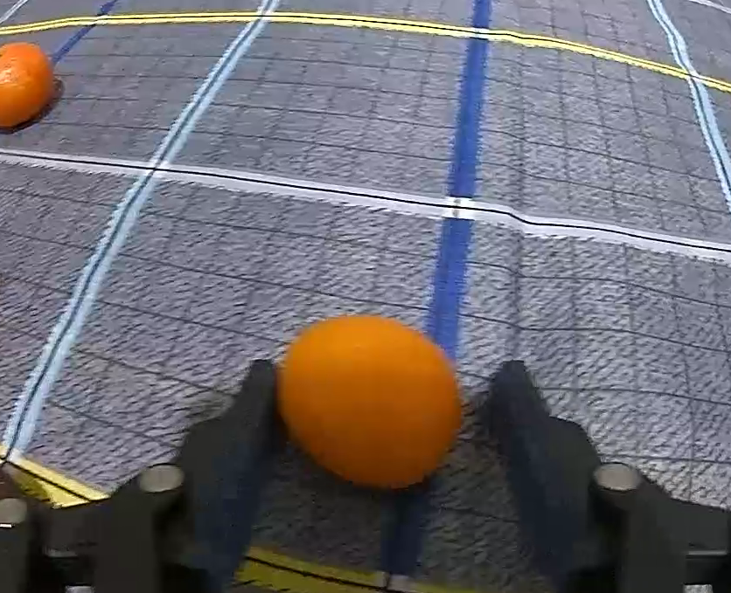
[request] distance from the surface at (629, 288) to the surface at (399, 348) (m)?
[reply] 0.079 m.
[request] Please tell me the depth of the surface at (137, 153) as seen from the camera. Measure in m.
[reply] 0.179 m.
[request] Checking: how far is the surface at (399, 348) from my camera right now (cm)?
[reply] 10.2 cm.
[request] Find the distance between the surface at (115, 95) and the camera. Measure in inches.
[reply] 7.9 in.
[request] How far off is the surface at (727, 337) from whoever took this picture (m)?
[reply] 0.130 m.
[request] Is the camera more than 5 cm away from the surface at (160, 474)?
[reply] Yes.
